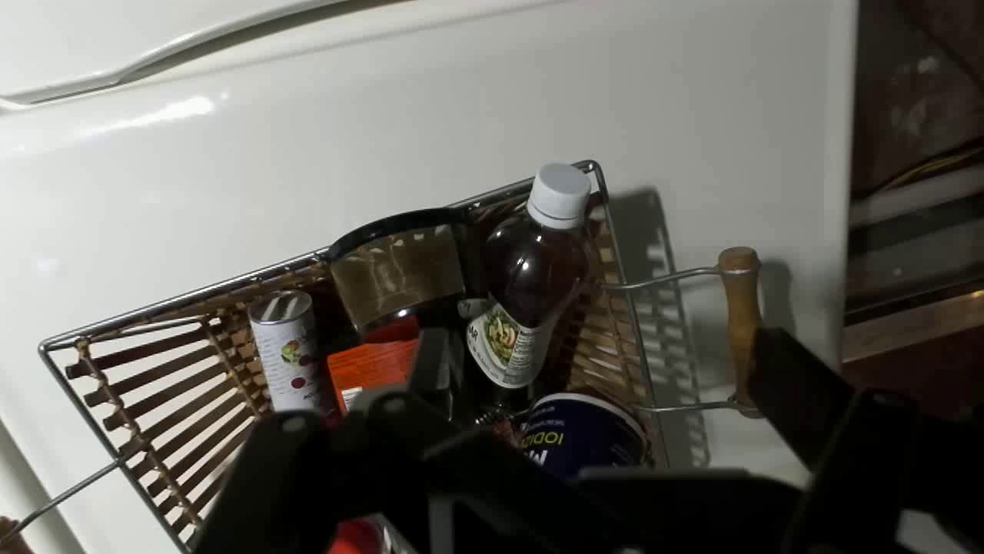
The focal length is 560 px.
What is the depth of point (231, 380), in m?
0.42
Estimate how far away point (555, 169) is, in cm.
30.1
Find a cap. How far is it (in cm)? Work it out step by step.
Position in the image: (562, 183)
Endpoints: (551, 227), (566, 164)
Size in the image = √((566 − 551)² + (227 − 164)²) = 65 px
True size ≈ 3.5 cm
Depth = focal length × true size / size in the image = 560 × 3.5 / 65 = 30.2 cm
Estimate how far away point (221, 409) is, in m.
0.41
